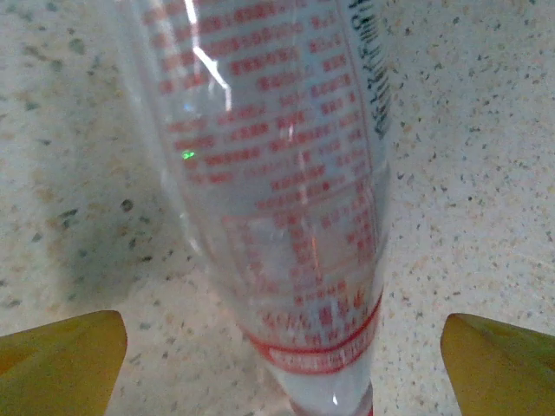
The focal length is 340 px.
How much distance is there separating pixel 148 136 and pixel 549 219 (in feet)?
0.67

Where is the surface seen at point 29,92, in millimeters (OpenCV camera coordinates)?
(-60, -28, 81)

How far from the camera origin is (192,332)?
11.6 centimetres

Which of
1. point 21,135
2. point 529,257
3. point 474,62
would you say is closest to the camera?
point 21,135

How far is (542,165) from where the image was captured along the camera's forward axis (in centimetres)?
16.5

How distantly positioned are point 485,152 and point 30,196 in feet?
0.55

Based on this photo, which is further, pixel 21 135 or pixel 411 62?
pixel 411 62

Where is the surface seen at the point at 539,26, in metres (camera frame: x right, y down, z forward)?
(0.109, -0.075, 0.140)

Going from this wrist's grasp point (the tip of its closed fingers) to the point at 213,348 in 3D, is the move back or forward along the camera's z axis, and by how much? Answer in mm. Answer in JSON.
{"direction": "forward", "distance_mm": 28}

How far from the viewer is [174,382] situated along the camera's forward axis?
0.12m

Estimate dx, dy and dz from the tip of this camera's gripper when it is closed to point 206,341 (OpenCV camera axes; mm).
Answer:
(-26, 13, 26)

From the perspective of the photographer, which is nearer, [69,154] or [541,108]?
[69,154]

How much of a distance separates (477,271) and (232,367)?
0.13 meters

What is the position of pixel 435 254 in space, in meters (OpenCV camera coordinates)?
(0.072, 0.021, 0.152)

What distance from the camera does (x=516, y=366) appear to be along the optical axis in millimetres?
65

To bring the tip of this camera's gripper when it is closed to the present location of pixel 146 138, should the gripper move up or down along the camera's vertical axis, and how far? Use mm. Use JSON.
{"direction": "up", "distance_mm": 54}

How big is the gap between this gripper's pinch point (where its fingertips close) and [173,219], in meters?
0.05

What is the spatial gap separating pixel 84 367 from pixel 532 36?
0.20 meters

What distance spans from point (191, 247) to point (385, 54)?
0.09 metres

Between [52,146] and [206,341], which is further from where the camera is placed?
[206,341]

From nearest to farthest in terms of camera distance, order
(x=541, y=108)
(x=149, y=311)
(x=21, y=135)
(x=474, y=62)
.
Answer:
(x=21, y=135)
(x=149, y=311)
(x=474, y=62)
(x=541, y=108)

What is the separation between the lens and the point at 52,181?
0.09 metres

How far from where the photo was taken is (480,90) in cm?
13.6

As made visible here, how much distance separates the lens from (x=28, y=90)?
0.08 meters

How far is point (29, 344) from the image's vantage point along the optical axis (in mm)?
71

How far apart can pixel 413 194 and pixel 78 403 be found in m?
0.13

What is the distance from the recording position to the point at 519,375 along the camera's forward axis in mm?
65
